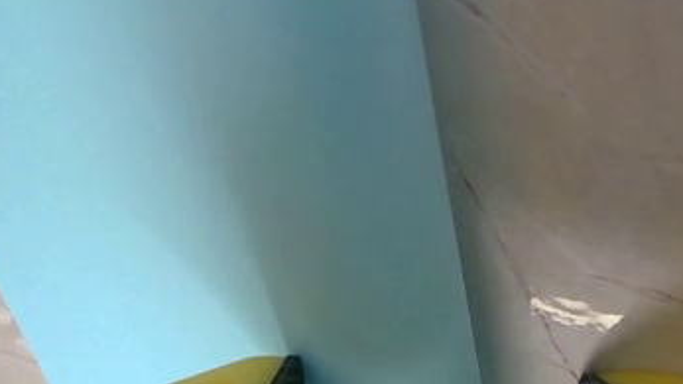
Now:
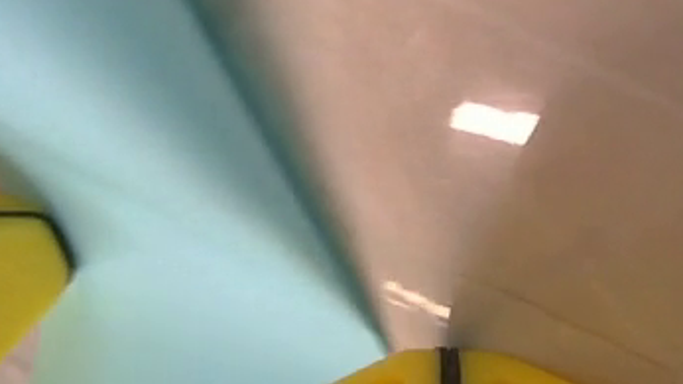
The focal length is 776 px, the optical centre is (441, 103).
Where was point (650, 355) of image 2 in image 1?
out of view
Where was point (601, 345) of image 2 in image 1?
out of view
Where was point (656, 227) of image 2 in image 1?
out of view
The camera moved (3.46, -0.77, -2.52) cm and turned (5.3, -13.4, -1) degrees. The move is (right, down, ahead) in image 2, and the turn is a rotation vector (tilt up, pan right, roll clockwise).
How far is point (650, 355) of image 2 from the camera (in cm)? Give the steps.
In image 1: out of view, so can't triangulate
Depth ≈ 7.6 cm
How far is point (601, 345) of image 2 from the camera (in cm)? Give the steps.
In image 1: out of view, so can't triangulate
Depth ≈ 8.0 cm
